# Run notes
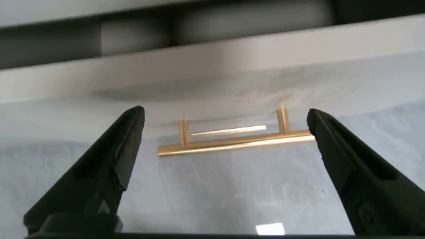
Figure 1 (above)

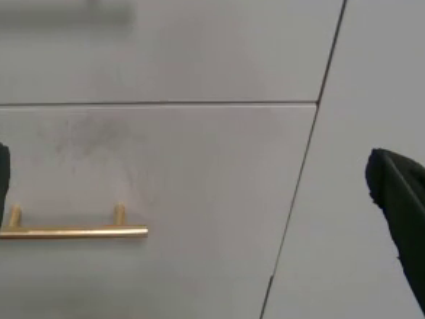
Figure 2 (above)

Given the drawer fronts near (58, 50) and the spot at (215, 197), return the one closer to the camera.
The drawer fronts near (58, 50).
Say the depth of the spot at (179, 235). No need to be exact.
About 44 cm.
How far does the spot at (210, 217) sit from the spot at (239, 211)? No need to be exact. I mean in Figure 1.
About 4 cm.
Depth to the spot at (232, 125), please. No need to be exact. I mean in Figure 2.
About 35 cm.
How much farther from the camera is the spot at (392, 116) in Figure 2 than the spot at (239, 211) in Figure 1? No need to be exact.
8 cm.
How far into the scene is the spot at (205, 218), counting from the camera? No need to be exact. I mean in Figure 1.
About 28 cm.
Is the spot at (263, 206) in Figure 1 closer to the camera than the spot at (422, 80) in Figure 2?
Yes.
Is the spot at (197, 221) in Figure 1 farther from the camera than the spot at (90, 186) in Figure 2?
No.
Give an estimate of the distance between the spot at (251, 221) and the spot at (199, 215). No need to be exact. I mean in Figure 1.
About 7 cm.
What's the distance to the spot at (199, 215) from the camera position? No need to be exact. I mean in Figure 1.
About 29 cm.
